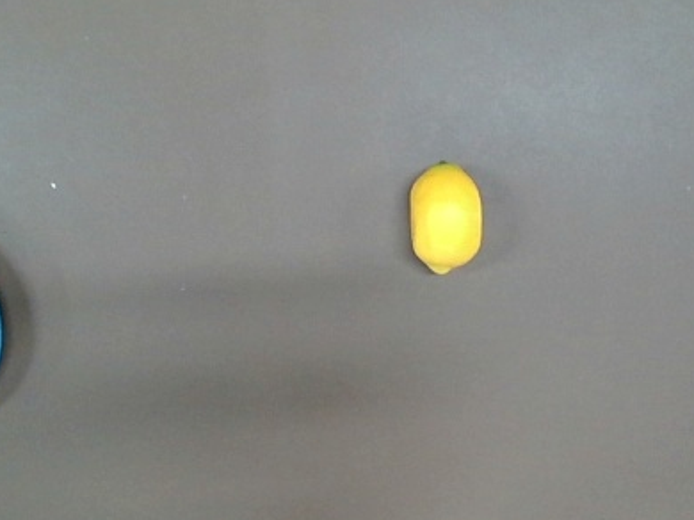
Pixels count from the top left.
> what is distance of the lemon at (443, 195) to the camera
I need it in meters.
Around 0.549m.
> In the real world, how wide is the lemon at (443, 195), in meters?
Around 0.056m.
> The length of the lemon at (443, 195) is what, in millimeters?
Around 91mm.
